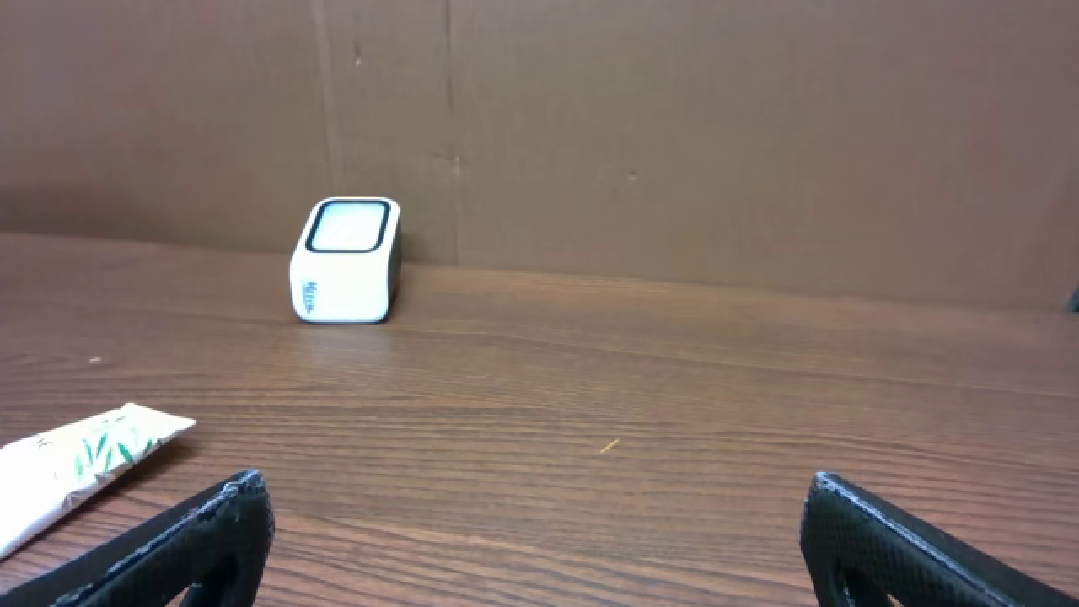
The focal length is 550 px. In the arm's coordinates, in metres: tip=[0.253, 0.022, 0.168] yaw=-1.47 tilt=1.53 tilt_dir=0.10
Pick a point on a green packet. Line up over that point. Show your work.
Green packet: at (58, 464)
Spot straight below the gripper: below the image
Error right in the image ≈ -0.263 m
Error up in the image ≈ 0.155 m
Image right, in the arm's axes = (cos(yaw), sin(yaw)) = (cos(-1.47), sin(-1.47)) = (0.101, -0.995)
Image up, in the arm's axes = (-sin(yaw), cos(yaw)) = (0.995, 0.101)
Move = error right * image right + error up * image up = -0.263 * (0.101, -0.995) + 0.155 * (0.995, 0.101) = (0.128, 0.277) m
New position = tip + move = (0.253, 0.022) + (0.128, 0.277) = (0.381, 0.299) m
Distance to move = sqrt(0.128^2 + 0.277^2) = 0.305 m
Lined up already (within 0.02 m)? 0.305 >= 0.02, so no
